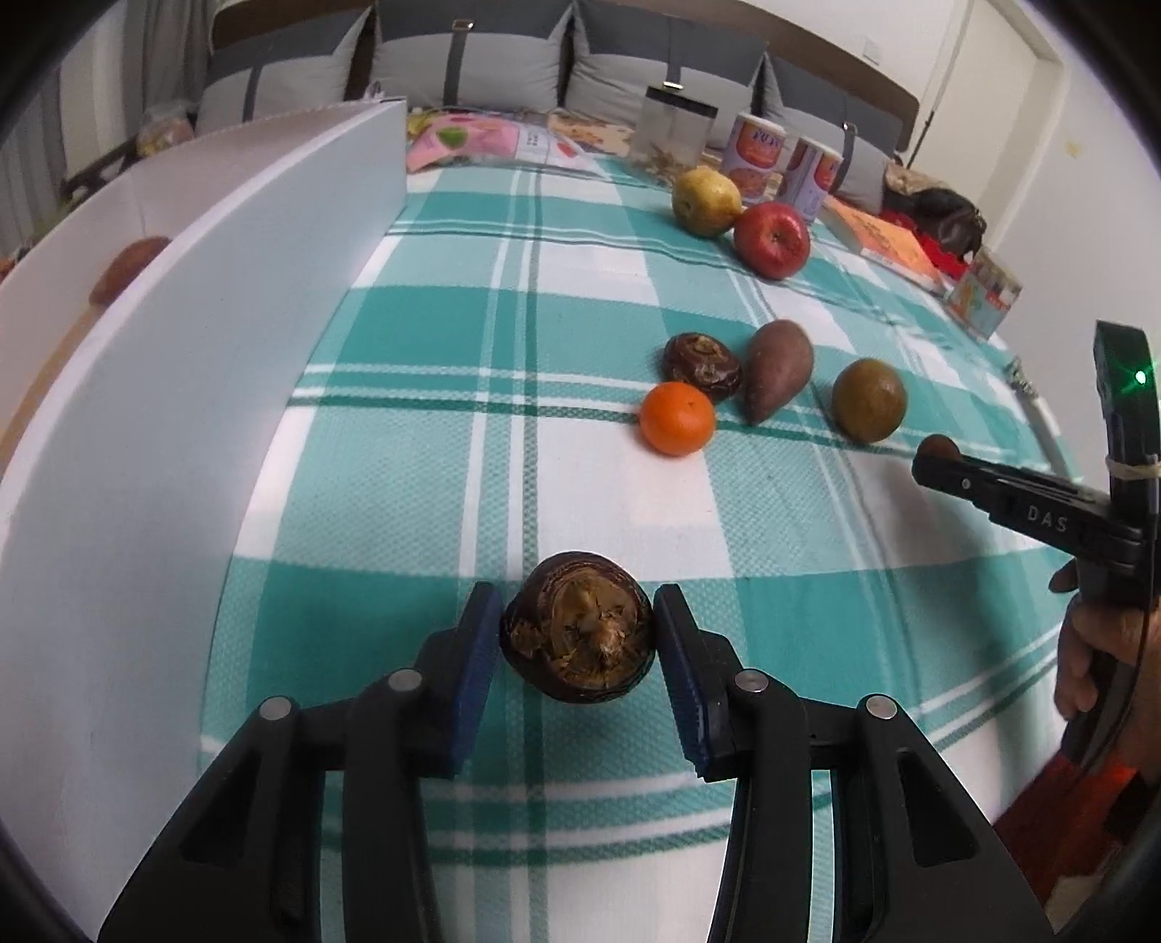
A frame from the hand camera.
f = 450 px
Input: How far does the red apple lie from the point of view of this shot?
Output: 0.302 m
Input: Would the orange tangerine go between two walls 0.02 m apart? Yes or no?
Output: No
Input: I'm trying to tell which is farther from the camera, the greenish-brown round fruit or the white box.
Output: The greenish-brown round fruit
Input: Depth of the sweet potato from the viewer?
Output: 0.209 m
